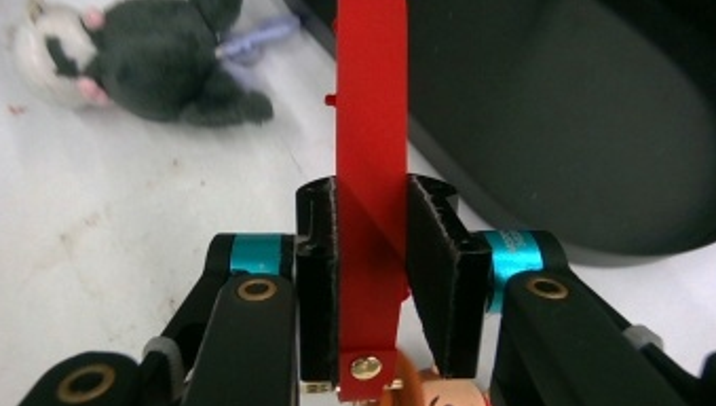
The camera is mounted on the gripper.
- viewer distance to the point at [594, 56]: 9.5 inches
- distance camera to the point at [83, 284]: 8.7 inches
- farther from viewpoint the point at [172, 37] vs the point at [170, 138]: the point at [170, 138]
